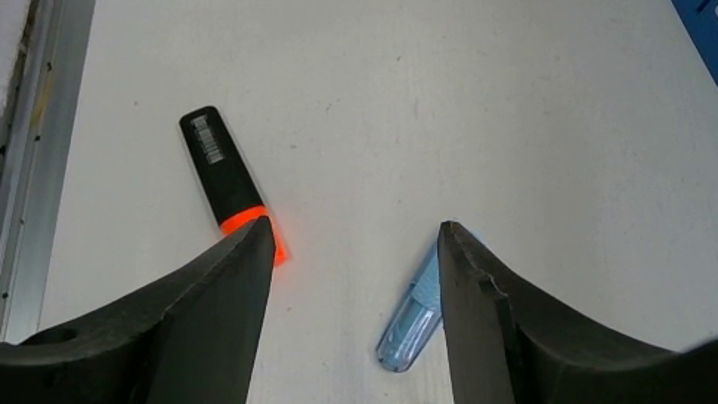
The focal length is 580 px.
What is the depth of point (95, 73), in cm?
36.3
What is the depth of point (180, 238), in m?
0.327
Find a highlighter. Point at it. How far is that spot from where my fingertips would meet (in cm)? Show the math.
Where the fingertips would meet: pixel (354, 236), depth ≈ 14.9 cm
Highlighter: pixel (235, 200), depth ≈ 32.0 cm
Forward = object depth - fingertip depth = 32.0 - 14.9 = 17.1 cm
Right of the fingertips ≈ -7.3 cm
Down from the fingertips ≈ -0.1 cm
Straight-line distance = √(forward² + right² + down²) = √(17.1² + (-7.3)² + (-0.1)²) = 18.6 cm
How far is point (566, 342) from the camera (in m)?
0.075
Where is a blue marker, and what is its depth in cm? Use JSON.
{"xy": [415, 318], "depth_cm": 30.3}
